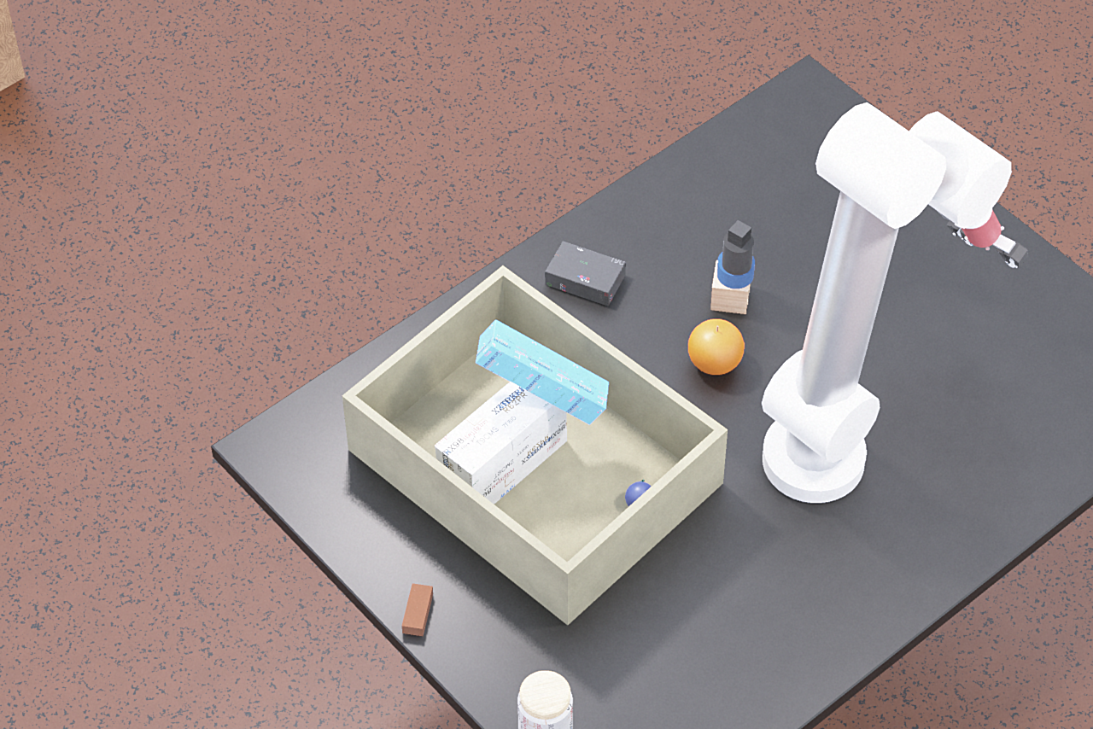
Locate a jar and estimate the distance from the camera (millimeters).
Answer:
(545, 702), 3039 millimeters

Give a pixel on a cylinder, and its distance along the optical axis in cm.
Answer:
(737, 257), 349.1 cm

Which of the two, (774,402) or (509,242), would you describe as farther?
(509,242)

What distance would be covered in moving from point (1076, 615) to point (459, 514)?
1254 mm

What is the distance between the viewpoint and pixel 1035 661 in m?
4.047

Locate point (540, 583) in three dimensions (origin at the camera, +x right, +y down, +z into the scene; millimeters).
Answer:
(-8, 276, 3257)

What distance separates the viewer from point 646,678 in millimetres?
3227

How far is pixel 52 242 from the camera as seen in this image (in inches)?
180.40

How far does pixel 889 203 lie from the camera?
116.55 inches

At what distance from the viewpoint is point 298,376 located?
4.396 m

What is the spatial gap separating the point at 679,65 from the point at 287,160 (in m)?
0.757

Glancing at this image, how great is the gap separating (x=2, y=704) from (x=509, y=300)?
1.128 m

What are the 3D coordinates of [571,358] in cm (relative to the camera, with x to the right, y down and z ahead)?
(3.4, -0.9, 347.2)

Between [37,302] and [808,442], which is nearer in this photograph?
[808,442]

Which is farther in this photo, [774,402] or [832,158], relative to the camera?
[774,402]

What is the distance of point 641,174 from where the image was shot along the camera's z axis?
3738mm

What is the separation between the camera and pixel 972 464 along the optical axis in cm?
342.2

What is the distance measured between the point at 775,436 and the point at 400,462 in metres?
0.497

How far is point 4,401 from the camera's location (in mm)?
4368
